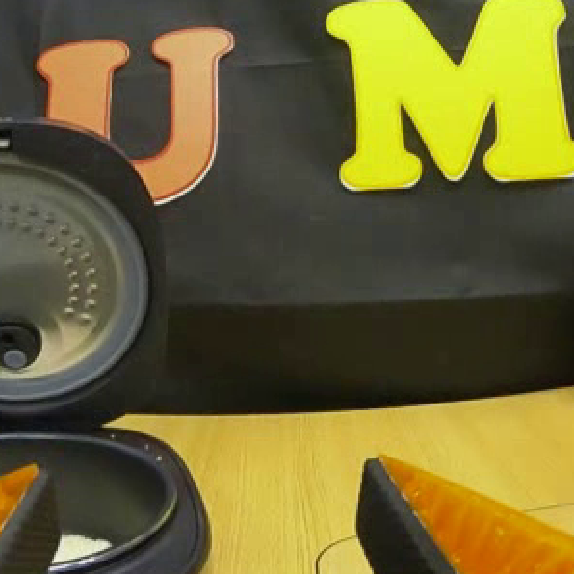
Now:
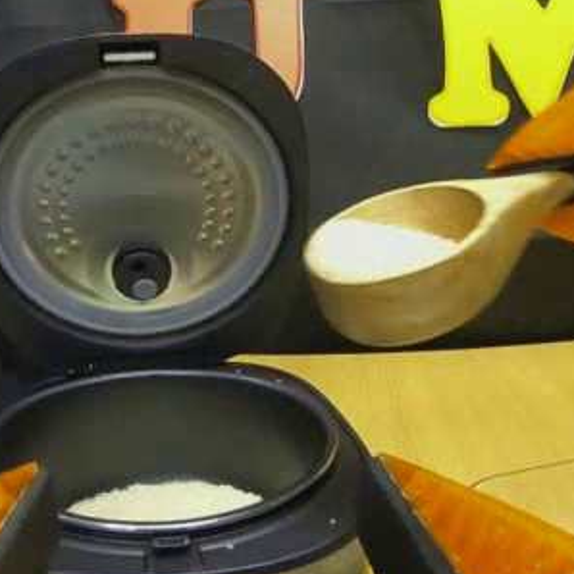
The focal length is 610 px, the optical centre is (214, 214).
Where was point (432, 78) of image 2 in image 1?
[344, 141]
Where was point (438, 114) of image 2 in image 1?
[350, 178]
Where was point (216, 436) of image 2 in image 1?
[72, 492]
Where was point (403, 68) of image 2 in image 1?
[316, 132]
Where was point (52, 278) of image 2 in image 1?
out of view
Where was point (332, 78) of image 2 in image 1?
[246, 144]
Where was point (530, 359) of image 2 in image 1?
[450, 416]
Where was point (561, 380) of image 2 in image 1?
[475, 438]
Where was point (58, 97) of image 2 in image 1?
out of view
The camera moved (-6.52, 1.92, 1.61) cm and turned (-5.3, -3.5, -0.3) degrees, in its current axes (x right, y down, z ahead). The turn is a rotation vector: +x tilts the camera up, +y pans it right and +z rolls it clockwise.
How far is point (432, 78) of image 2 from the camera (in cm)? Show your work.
In image 1: (344, 141)
Lens distortion: too large to triangulate
Depth ≈ 72.9 cm
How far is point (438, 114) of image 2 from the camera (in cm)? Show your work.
In image 1: (350, 178)
Lens distortion: too large to triangulate
Depth ≈ 73.2 cm
